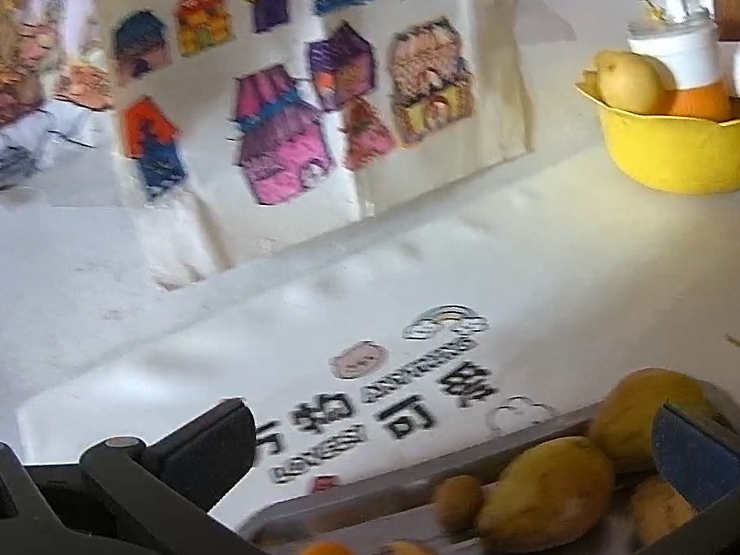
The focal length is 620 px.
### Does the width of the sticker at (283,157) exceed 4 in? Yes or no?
No.

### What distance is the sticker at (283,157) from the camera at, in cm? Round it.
Its depth is about 49 cm.

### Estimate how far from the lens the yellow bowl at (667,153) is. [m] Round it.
It's 0.50 m away.

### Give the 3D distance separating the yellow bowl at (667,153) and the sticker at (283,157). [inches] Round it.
13 in

